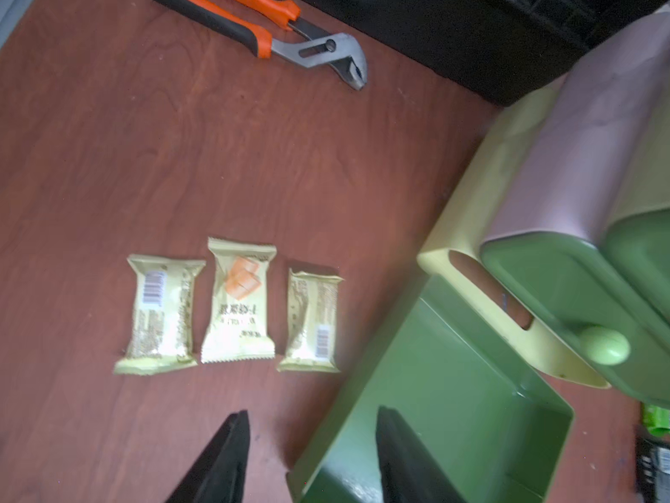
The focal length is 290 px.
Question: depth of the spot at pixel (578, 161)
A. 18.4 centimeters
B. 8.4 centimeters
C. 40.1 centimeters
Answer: A

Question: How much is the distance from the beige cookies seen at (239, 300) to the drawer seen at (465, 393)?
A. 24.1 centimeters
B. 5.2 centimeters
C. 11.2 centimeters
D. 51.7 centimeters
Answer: A

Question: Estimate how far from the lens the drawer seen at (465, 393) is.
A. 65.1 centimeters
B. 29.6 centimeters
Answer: B

